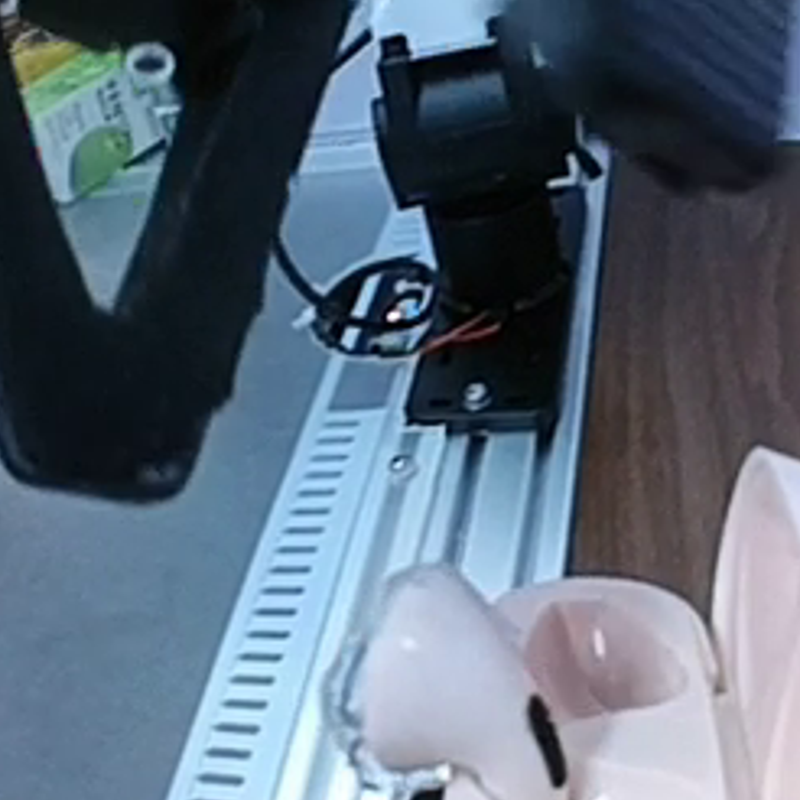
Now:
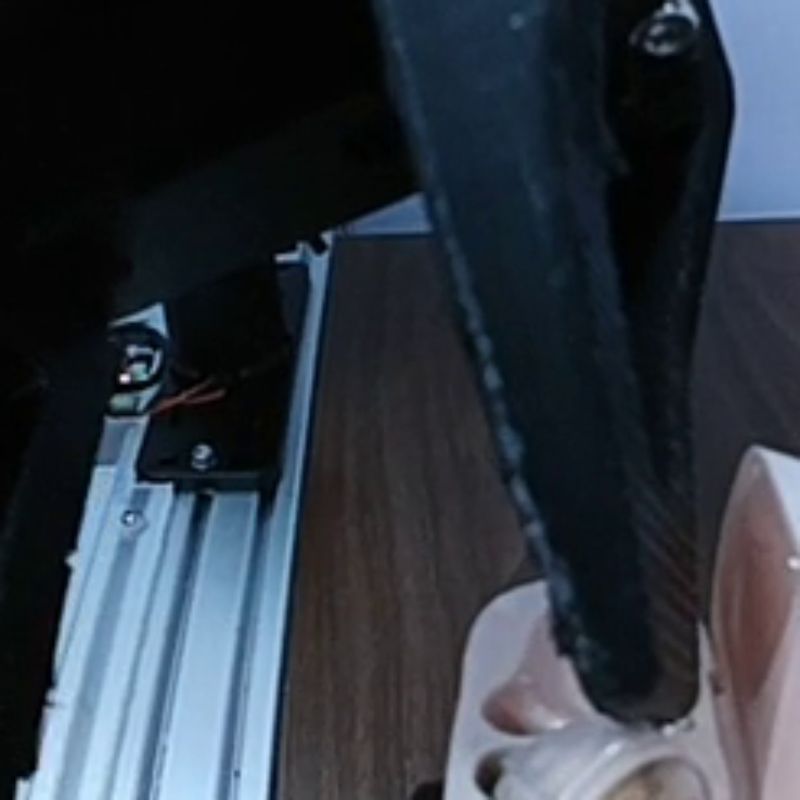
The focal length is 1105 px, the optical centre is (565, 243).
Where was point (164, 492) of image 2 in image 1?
[435, 435]
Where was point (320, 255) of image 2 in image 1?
[595, 179]
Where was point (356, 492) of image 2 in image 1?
[640, 429]
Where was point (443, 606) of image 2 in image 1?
hidden
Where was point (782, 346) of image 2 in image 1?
out of view
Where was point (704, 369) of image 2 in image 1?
out of view
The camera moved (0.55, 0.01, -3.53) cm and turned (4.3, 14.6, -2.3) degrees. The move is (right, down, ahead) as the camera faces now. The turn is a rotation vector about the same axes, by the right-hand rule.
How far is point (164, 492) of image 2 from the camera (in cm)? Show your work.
In image 1: (435, 435)
Lens distortion: too large to triangulate
Depth ≈ 47.6 cm
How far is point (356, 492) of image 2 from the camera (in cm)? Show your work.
In image 1: (640, 429)
Lens distortion: too large to triangulate
Depth ≈ 48.8 cm
